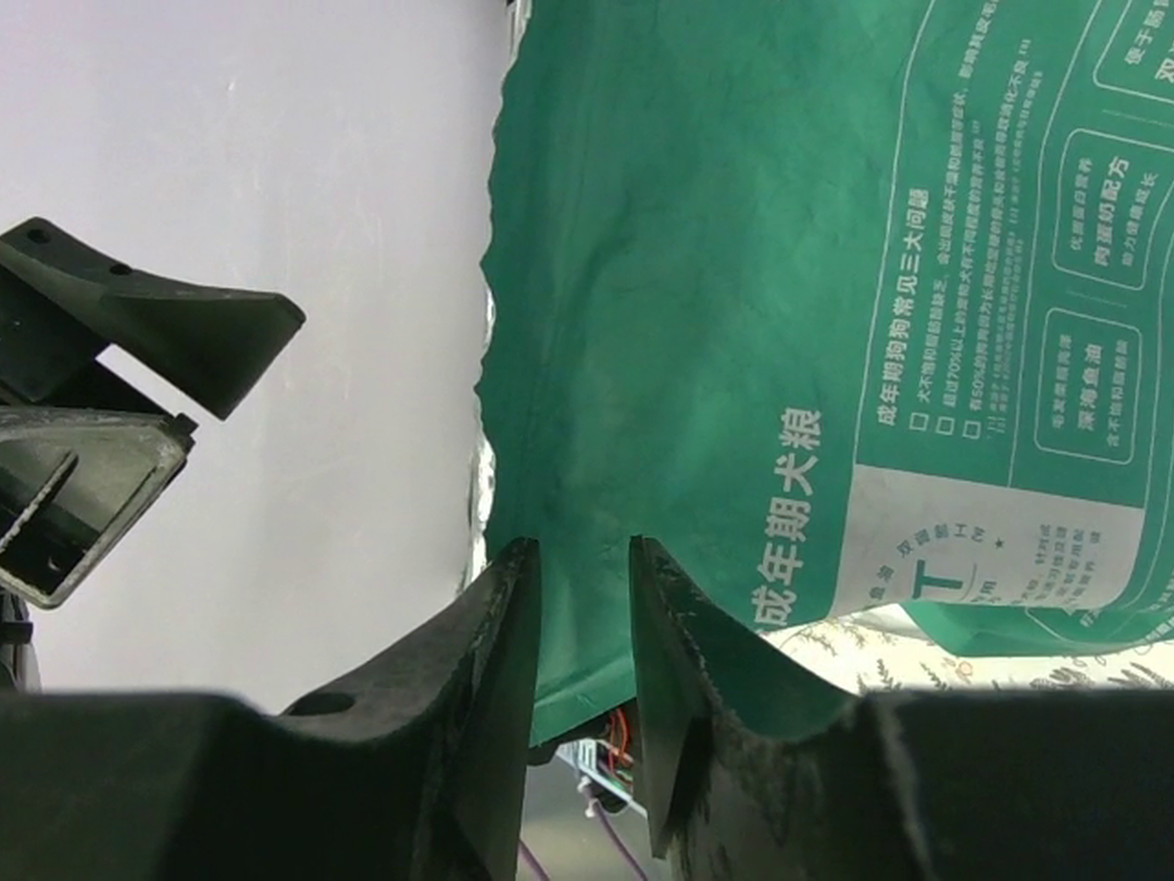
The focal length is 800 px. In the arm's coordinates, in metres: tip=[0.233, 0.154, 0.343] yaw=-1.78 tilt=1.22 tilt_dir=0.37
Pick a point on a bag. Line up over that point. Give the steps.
Bag: pixel (923, 257)
Going straight down, the gripper lands at: (584, 546)
Offset right in the image ≈ 0.043 m
Offset up in the image ≈ 0.051 m
Image right, in the arm's axes = (cos(yaw), sin(yaw)) = (cos(-1.78), sin(-1.78)) = (-0.208, -0.978)
Image up, in the arm's axes = (-sin(yaw), cos(yaw)) = (0.978, -0.208)
Move = offset right * image right + offset up * image up = 0.043 * (-0.208, -0.978) + 0.051 * (0.978, -0.208) = (0.041, -0.053) m
Target = tip + move = (0.233, 0.154) + (0.041, -0.053) = (0.274, 0.101) m
Length of the move = sqrt(0.041^2 + (-0.053)^2) = 0.067 m
Lined up before the move (within 0.02 m)? 0.067 >= 0.02, so no
